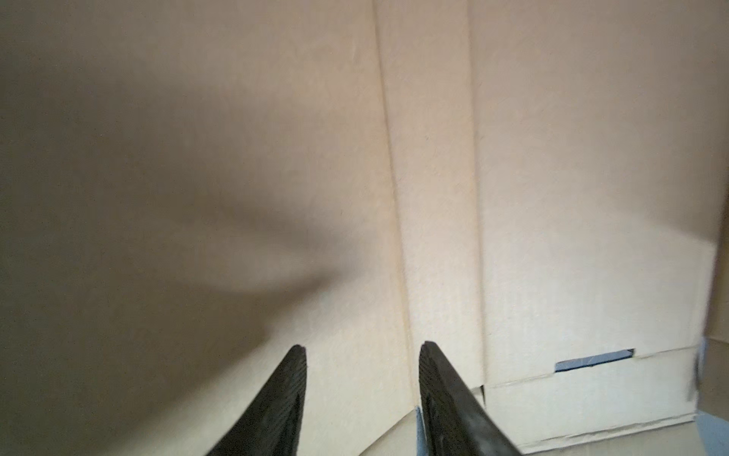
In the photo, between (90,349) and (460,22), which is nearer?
(90,349)

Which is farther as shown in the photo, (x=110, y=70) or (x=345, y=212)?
(x=345, y=212)

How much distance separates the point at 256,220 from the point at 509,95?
5.59 inches

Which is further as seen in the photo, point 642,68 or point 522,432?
point 522,432

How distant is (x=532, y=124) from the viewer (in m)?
0.142

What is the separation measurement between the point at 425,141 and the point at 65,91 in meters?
0.132

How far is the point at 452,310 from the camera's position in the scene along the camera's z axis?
15.4cm

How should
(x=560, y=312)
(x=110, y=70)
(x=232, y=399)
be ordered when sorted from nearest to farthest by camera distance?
(x=110, y=70) < (x=232, y=399) < (x=560, y=312)

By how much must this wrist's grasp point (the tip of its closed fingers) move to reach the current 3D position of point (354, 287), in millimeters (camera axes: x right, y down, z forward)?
(-4, -18, 34)

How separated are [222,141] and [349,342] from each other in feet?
0.337

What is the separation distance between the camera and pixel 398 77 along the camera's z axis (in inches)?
4.95

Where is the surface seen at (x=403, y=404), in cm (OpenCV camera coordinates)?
(2.3, 10.5, 15.2)

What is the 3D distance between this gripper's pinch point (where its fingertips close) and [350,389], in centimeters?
5.1

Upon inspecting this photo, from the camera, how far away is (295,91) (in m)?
0.105

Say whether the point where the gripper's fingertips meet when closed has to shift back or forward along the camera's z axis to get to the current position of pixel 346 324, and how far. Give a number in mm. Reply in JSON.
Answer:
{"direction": "forward", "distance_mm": 34}

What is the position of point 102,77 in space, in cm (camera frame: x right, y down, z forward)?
(-7.7, -3.8, 7.5)

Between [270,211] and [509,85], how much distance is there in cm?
13.7

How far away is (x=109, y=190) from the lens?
0.078 metres

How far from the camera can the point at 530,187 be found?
0.148 metres

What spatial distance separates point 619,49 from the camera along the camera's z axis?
0.140 meters

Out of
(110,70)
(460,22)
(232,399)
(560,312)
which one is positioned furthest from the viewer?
(560,312)

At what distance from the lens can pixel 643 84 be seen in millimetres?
145

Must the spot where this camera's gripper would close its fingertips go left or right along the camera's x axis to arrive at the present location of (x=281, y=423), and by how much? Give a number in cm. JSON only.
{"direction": "left", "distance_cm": 2.1}

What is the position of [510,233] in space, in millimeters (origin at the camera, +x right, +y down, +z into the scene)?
(87, 10, 151)

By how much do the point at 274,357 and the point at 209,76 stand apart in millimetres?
106

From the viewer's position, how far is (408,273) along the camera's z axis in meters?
0.142

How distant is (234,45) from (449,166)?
11.0 centimetres
